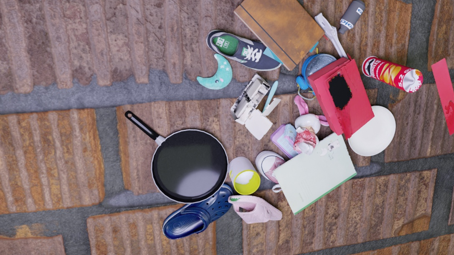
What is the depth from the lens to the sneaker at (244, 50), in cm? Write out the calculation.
Edges: (206, 39), (281, 64)
Actual span parallel to the image plane ≈ 22.8 cm
Span in pixels = √((281 - 206)² + (64 - 39)²) = 79 px
Focal length ≈ 380 px
Distance = focal length · actual span / span in pixels = 380 · 22.8 / 79 = 109.7 cm
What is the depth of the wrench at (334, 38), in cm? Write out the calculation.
Edges: (318, 13), (349, 59)
Actual span parallel to the image plane ≈ 17.0 cm
Span in pixels = √((349 - 318)² + (59 - 13)²) = 55 px
Distance = focal length · actual span / span in pixels = 380 · 17.0 / 55 = 117.5 cm
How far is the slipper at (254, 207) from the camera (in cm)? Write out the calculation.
Edges: (228, 198), (281, 218)
Actual span parallel to the image plane ≈ 18.0 cm
Span in pixels = √((281 - 228)² + (218 - 198)²) = 57 px
Distance = focal length · actual span / span in pixels = 380 · 18.0 / 57 = 120.0 cm
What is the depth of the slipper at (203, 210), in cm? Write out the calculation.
Edges: (163, 233), (233, 194)
Actual span parallel to the image plane ≈ 25.0 cm
Span in pixels = √((233 - 163)² + (233 - 194)²) = 80 px
Distance = focal length · actual span / span in pixels = 380 · 25.0 / 80 = 118.8 cm
